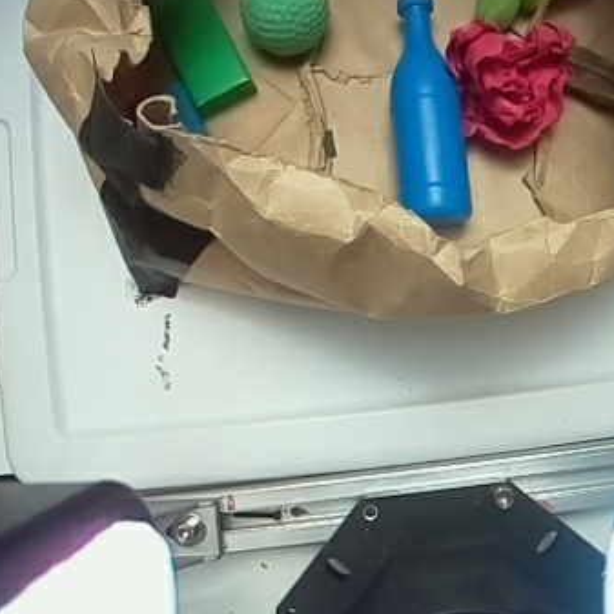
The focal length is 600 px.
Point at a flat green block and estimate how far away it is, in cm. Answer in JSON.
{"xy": [201, 42], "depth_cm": 28.4}
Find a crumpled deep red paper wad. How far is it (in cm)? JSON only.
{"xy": [511, 79], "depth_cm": 25.7}
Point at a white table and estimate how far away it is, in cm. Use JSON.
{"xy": [416, 379], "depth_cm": 28.2}
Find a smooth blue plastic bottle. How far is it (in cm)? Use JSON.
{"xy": [429, 112], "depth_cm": 26.7}
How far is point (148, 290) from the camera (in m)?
0.288
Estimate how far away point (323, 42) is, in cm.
29.8
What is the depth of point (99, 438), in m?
0.284
